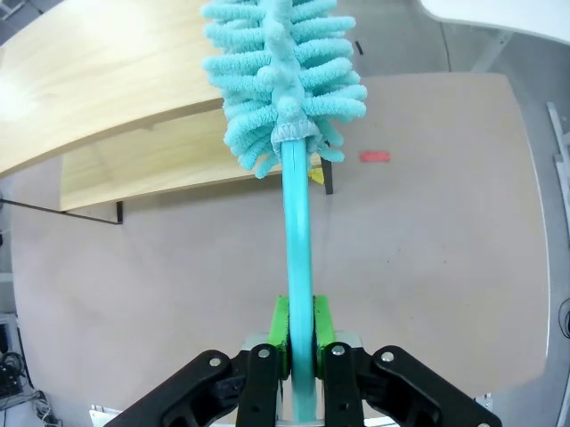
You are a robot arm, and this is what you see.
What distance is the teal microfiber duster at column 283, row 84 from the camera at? around 12.2 cm
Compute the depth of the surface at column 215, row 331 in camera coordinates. around 52.2 cm
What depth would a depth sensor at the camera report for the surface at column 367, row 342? around 48.3 cm
